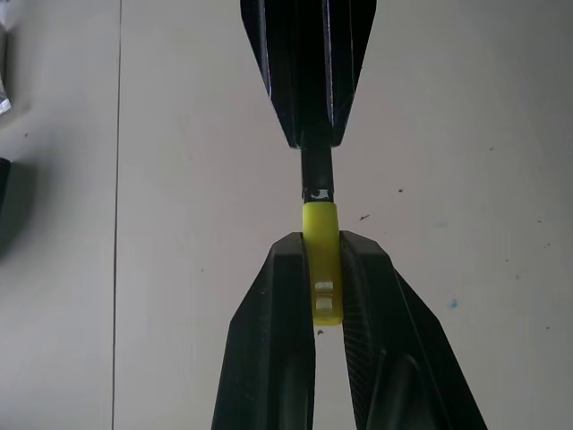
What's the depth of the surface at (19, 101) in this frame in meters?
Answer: 0.391 m
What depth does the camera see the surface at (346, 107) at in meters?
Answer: 0.098 m
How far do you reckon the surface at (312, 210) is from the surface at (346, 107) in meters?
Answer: 0.030 m
